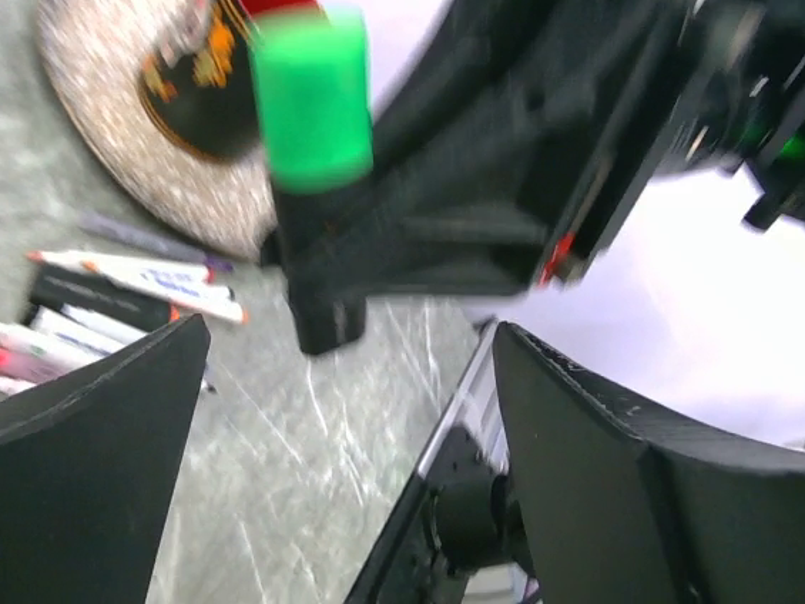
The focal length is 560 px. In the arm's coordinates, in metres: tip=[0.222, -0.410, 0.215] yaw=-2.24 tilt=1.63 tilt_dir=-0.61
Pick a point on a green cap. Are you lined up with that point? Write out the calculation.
Green cap: at (308, 54)
Where the gripper would land, going straight down: (39, 512)
Gap right in the image ≈ -0.055 m, after correcting for the viewing angle (in raw pixels, the point is right of the landing spot)
Gap up in the image ≈ 0.021 m
Image right, in the arm's axes = (cos(yaw), sin(yaw)) = (cos(-2.24), sin(-2.24)) = (-0.620, -0.784)
Image up, in the arm's axes = (-sin(yaw), cos(yaw)) = (0.784, -0.620)
Move = gap right × image right + gap up × image up = -0.055 × (-0.620, -0.784) + 0.021 × (0.784, -0.620) = (0.051, 0.030) m
Target = tip + move = (0.222, -0.410) + (0.051, 0.030) = (0.273, -0.380) m
Distance to move = √(0.051² + 0.030²) = 0.059 m
Lined up (within 0.02 m)? 0.059 ≥ 0.02, so no
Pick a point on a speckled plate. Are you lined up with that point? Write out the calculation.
Speckled plate: at (108, 4)
Where the gripper would land, going straight down: (39, 512)
Gap right in the image ≈ -0.103 m, after correcting for the viewing angle (in raw pixels, the point is right of the landing spot)
Gap up in the image ≈ 0.329 m
Image right, in the arm's axes = (cos(yaw), sin(yaw)) = (cos(-2.24), sin(-2.24)) = (-0.620, -0.784)
Image up, in the arm's axes = (-sin(yaw), cos(yaw)) = (0.784, -0.620)
Move = gap right × image right + gap up × image up = -0.103 × (-0.620, -0.784) + 0.329 × (0.784, -0.620) = (0.322, -0.123) m
Target = tip + move = (0.222, -0.410) + (0.322, -0.123) = (0.544, -0.533) m
Distance to move = √(0.322² + (-0.123)²) = 0.345 m
Lined up (within 0.02 m)? 0.345 ≥ 0.02, so no
